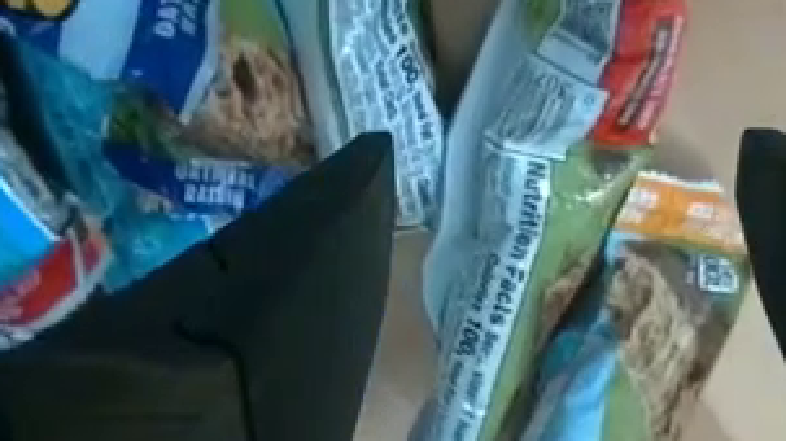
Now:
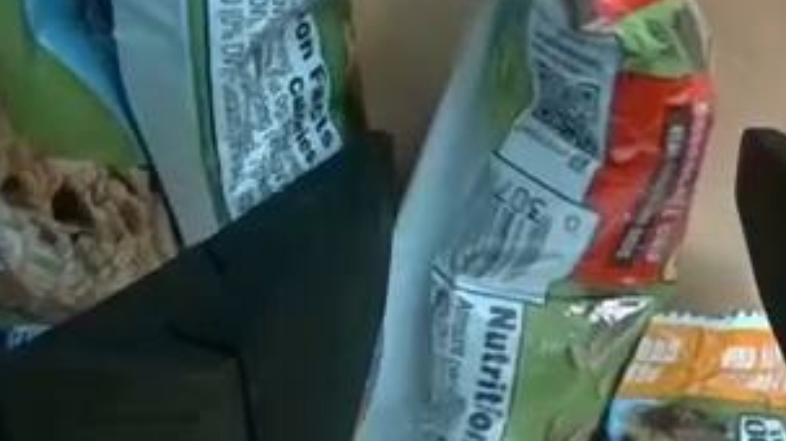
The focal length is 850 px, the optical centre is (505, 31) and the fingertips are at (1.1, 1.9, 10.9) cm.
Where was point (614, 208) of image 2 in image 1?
[617, 89]
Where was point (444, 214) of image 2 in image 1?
[494, 97]
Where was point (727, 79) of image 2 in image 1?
[703, 5]
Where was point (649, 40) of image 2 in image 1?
out of view
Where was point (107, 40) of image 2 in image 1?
out of view
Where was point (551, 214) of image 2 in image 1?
[574, 93]
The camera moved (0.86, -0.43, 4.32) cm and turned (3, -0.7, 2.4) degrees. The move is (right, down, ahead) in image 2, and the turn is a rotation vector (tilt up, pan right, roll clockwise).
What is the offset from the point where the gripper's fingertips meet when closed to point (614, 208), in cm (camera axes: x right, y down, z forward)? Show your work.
In image 1: (617, 89)
Lens distortion: small
Corrected for the turn = (617, 89) rotated by (-3, 0.7, -2.4) degrees = (631, 129)
Disparity in y = 129 − 208 = -79 px
Pixels from centre = 129 − 31 = 98 px
Depth = (focal length × move down − pixels from centre × move ahead) ÷ disparity = (850 × (-0.43) − 98 × 4.32) ÷ (-79) = (-365.5 − 423.36) ÷ (-79) = -788.86 ÷ (-79) = 10.0 cm
Right of the camera = (x − centre x) × depth ÷ focal length = (614 − 505) × 10.0 ÷ 850 = 1.3 cm
Down from the camera = (y − centre y) × depth ÷ focal length = (208 − 31) × 10.0 ÷ 850 = 2.1 cm
Offset = (right, down, depth) − fingertips = (1.3, 2.1, 10.0) − (1.1, 1.9, 10.9) = (0.2, 0.2, -0.9) cm
Between the fingers? yes
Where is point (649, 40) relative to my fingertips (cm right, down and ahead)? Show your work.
In image 1: out of view, so can't triangulate
Depth by eye ≈ 9.2 cm
Right of the camera = (x − centre x) × depth ÷ focal length = (649 − 505) × 9.2 ÷ 850 = 1.6 cm
Down from the camera = (y − centre y) × depth ÷ focal length = (40 − 31) × 9.2 ÷ 850 = 0.1 cm
Offset = (right, down, depth) − fingertips = (1.6, 0.1, 9.2) − (1.1, 1.9, 10.9) = (0.5, -1.8, -1.7) cm
Between the fingers? no
